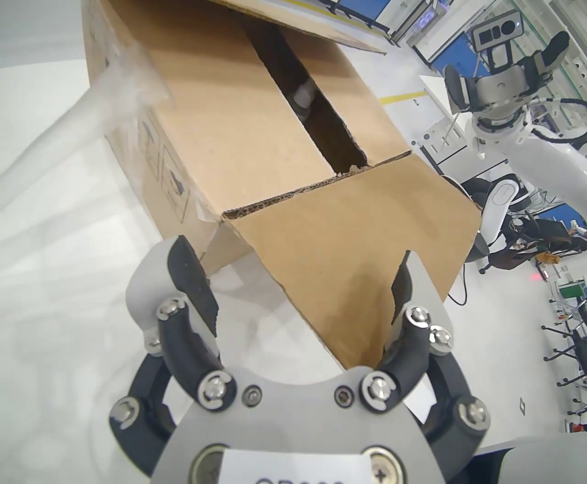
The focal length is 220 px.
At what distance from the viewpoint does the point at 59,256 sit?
0.635ft

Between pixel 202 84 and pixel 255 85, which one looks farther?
pixel 255 85

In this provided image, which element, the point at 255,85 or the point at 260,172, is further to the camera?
the point at 255,85

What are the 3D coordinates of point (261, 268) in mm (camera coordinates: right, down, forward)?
(-51, 36, 298)

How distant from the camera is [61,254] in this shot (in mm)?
195

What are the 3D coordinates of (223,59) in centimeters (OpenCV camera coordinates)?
(-5.9, -14.2, 16.2)

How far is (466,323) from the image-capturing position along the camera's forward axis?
1750mm

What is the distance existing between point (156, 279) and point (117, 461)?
213 millimetres

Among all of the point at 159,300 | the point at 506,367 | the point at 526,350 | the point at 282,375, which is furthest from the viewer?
the point at 526,350

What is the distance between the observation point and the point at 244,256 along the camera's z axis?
29.1 cm

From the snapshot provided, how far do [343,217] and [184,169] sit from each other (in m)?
0.109

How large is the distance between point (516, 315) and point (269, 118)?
3360 mm

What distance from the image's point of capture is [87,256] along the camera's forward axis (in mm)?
205

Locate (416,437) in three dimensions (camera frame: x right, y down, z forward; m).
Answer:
(0.029, 0.048, 0.050)

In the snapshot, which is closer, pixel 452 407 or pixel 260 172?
pixel 452 407

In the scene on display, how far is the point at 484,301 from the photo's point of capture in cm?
202.2

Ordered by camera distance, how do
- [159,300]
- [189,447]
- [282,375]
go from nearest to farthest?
[189,447]
[159,300]
[282,375]

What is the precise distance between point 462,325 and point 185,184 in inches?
87.09

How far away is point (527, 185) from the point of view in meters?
1.311

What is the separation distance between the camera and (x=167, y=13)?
6.05 inches

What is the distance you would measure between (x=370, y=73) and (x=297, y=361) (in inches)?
146.77

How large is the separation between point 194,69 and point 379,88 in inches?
135.96

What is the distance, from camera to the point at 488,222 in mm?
1524
